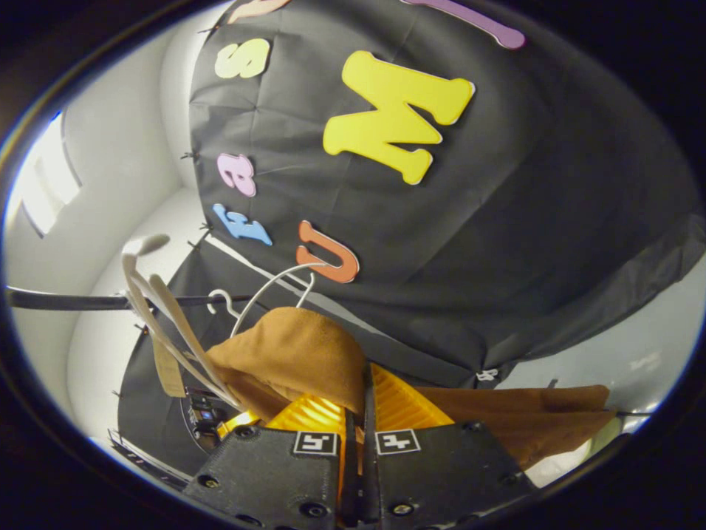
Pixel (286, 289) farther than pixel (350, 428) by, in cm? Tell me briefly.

Close to 108.0 cm.

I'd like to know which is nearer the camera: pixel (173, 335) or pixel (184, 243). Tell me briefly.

Pixel (173, 335), by the look of it.

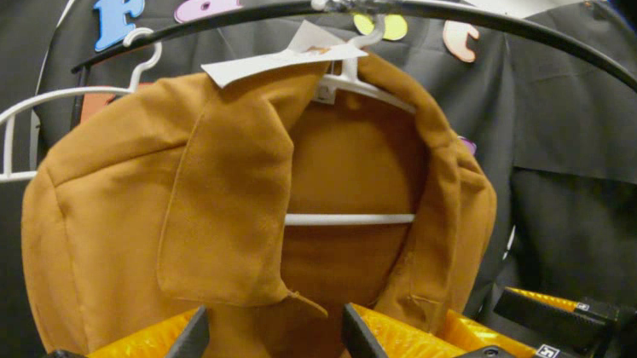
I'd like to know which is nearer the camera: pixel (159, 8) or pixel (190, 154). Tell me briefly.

Pixel (190, 154), by the look of it.

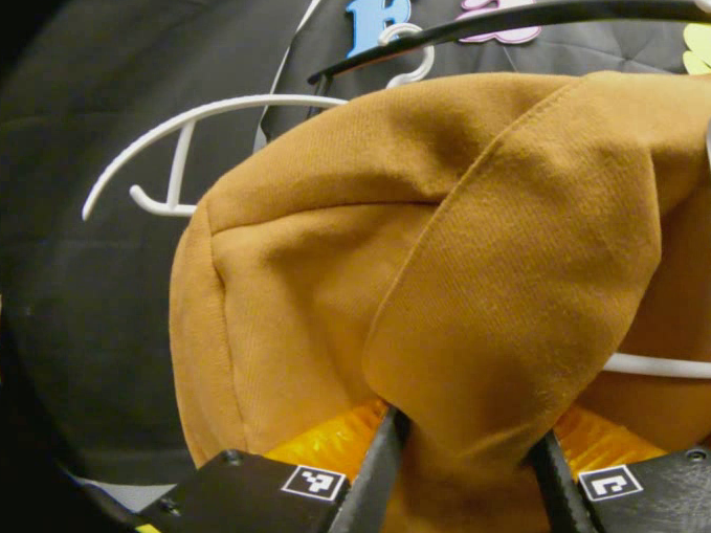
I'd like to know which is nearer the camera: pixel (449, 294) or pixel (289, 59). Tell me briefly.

Pixel (449, 294), by the look of it.

